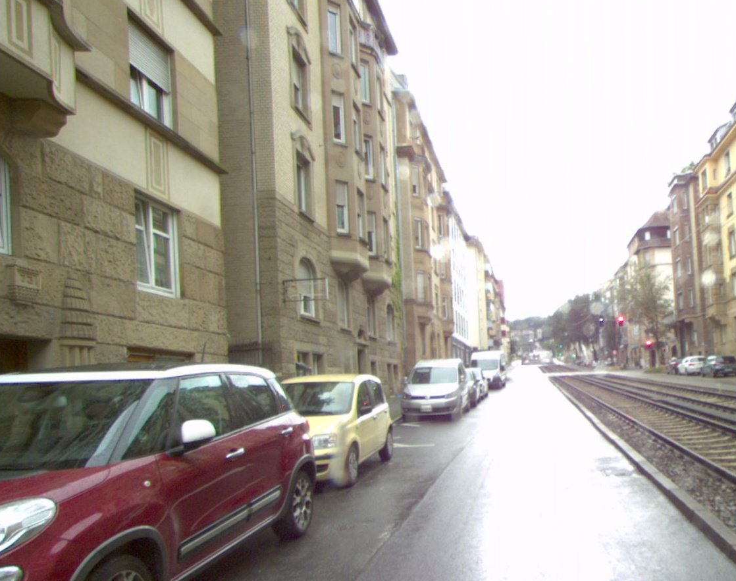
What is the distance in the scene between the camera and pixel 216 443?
15.5ft

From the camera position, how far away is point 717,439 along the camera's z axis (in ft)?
34.0

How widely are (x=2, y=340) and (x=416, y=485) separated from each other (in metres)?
5.64

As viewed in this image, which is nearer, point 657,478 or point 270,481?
point 270,481

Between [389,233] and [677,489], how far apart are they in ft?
72.0

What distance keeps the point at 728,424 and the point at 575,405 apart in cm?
855

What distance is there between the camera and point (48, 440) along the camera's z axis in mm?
5315

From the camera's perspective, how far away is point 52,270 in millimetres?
10296

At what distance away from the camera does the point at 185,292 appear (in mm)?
13418

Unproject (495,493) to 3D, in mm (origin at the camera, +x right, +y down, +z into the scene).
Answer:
(1639, 2621, 7400)

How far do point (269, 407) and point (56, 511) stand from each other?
106 inches

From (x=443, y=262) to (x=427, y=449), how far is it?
36.8 meters

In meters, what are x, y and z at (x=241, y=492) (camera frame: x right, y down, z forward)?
(-0.89, 1.53, 4.79)

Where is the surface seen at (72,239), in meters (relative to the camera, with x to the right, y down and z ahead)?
(-4.17, -0.65, 10.78)

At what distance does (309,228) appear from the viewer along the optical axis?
20436 mm

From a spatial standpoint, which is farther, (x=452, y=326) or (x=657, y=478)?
(x=452, y=326)

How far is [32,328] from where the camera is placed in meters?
9.78

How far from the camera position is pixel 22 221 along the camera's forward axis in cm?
995

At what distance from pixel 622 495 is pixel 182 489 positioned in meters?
5.07

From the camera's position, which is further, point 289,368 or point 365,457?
point 289,368

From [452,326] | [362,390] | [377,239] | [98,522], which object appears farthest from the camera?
[452,326]

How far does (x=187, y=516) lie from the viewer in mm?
4082

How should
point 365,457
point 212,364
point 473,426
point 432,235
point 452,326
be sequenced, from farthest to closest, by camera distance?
point 452,326 > point 432,235 > point 473,426 > point 212,364 > point 365,457
